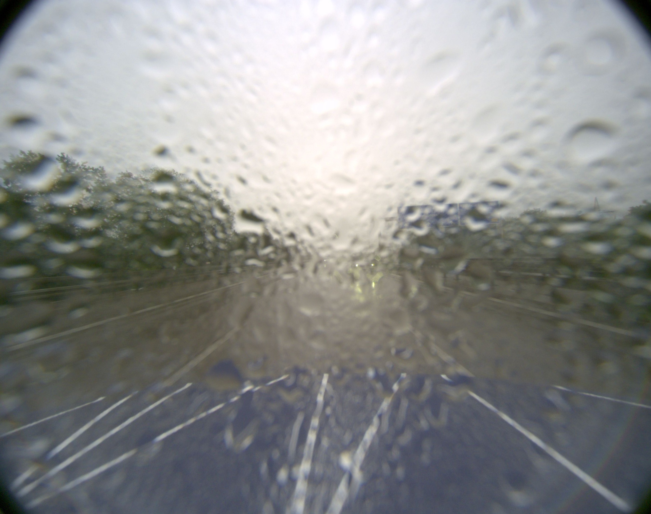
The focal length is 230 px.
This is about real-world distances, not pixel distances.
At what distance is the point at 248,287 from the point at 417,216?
1269 inches

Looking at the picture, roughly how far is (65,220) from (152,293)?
116ft

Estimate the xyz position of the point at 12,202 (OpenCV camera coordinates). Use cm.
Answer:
(-4446, -807, 3234)

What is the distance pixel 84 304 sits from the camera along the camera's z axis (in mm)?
9364

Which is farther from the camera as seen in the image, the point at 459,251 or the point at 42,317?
the point at 459,251

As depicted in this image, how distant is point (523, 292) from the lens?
8.55 meters

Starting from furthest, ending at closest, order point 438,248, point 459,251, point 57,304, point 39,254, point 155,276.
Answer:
1. point 438,248
2. point 459,251
3. point 39,254
4. point 155,276
5. point 57,304

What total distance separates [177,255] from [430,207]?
129ft

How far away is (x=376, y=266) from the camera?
30309 millimetres

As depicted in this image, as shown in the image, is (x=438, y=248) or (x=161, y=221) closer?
(x=161, y=221)

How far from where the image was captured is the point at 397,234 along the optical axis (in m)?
38.3

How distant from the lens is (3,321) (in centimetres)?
673

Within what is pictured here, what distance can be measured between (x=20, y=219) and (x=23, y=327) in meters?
39.9

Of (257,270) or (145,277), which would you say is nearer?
(145,277)

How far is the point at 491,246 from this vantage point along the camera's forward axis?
192ft

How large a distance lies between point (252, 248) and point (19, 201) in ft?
122

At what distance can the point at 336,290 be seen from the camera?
31.2ft

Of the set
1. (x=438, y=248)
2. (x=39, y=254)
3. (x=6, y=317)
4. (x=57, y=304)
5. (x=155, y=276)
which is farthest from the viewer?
(x=438, y=248)

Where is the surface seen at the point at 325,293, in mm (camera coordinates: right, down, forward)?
(-79, 1521, 10369)

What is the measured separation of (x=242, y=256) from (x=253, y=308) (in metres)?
53.9

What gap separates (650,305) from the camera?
15.1ft

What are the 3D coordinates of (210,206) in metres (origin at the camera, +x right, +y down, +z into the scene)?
(-17.49, -7.95, 34.46)

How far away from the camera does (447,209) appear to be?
123ft
